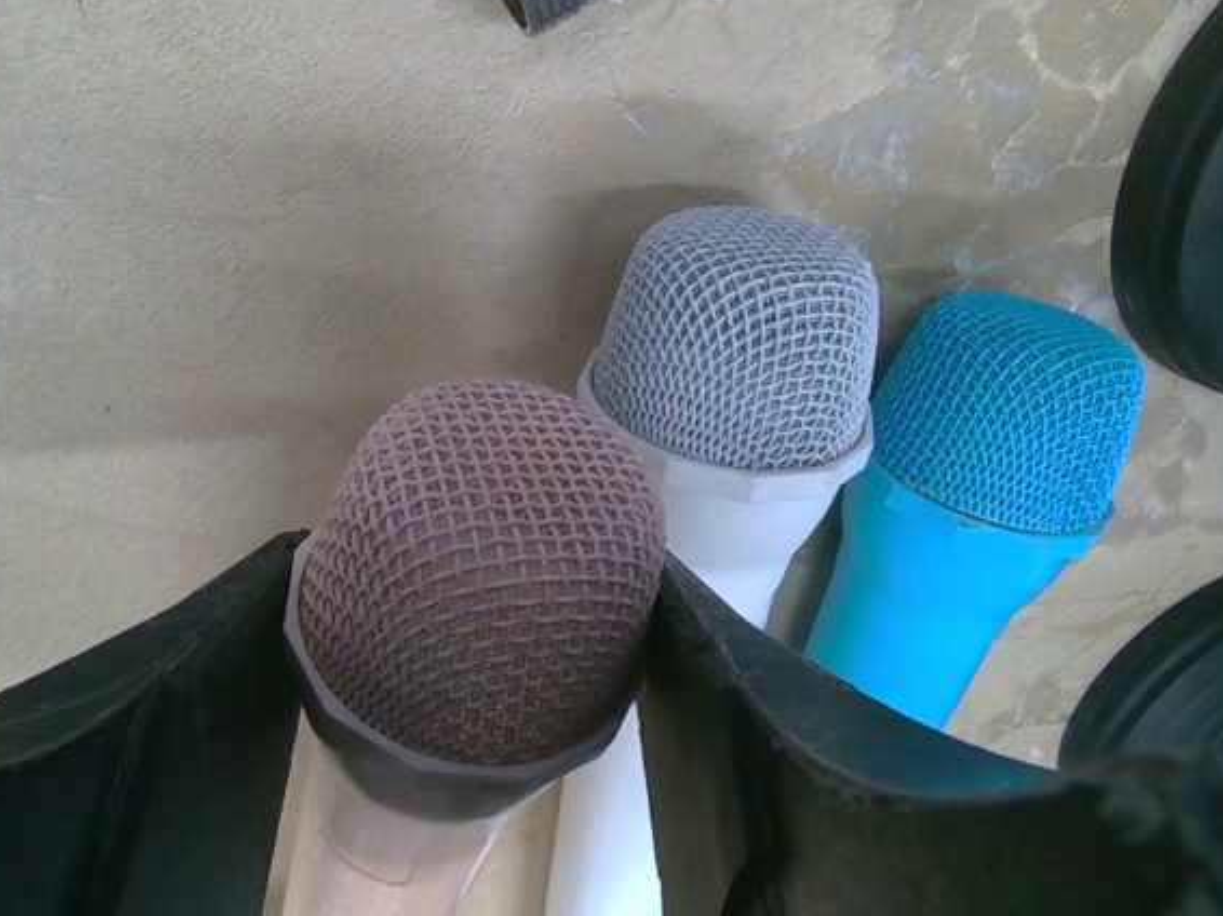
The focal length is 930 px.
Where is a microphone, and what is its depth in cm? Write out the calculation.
Position in the image: (478, 564)
Endpoints: (290, 646), (638, 648)
Apparent size = sqrt((638 - 290)^2 + (648 - 646)^2) = 348 px
Physical size ≈ 4.4 cm
Depth = focal length * physical size / apparent size = 930 * 4.4 / 348 = 11.8 cm
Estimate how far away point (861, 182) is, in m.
0.175
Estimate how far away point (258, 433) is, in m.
0.168
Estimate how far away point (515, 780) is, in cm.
11.4
